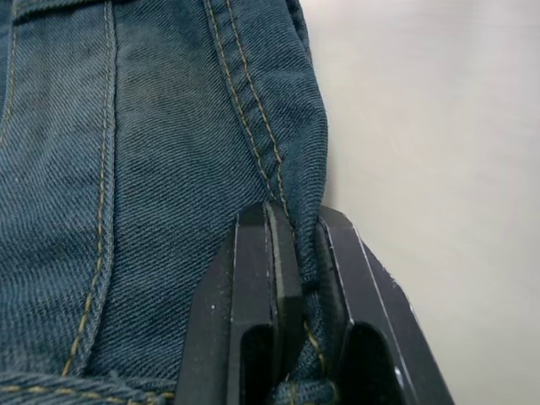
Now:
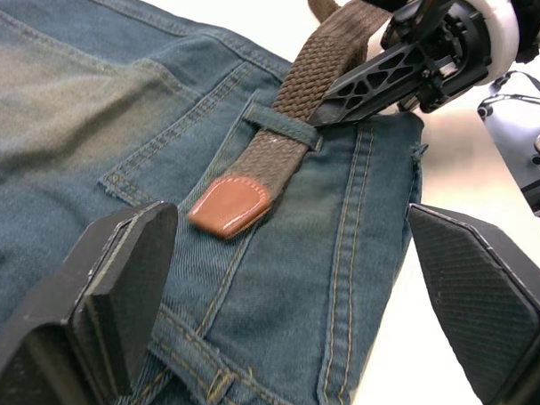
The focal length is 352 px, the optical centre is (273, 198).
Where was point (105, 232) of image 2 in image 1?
on the gripper
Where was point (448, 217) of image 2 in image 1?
on the gripper
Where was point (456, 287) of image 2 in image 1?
on the gripper
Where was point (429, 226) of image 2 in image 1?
on the gripper
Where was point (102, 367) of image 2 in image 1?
on the gripper
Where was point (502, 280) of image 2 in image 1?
on the gripper
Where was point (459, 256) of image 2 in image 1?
on the gripper
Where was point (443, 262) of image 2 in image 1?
on the gripper
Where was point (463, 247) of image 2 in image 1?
on the gripper
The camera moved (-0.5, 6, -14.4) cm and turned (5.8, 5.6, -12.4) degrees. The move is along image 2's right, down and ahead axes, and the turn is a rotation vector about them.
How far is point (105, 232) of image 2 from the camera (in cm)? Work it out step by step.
Same point in image 1: it moves with the camera, so can't triangulate
Depth ~ 7.1 cm
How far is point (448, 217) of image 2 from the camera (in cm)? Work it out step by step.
Same point in image 1: it moves with the camera, so can't triangulate
Depth ~ 8.2 cm
